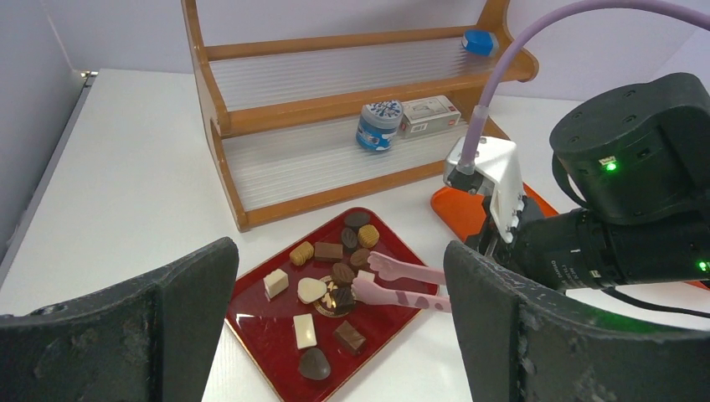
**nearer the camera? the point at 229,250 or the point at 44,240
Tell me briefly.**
Pretty sure it's the point at 229,250.

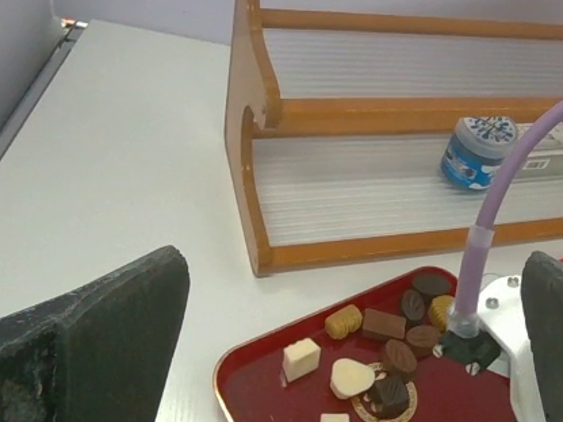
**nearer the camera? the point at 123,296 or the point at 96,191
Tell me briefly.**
Pretty sure it's the point at 123,296.

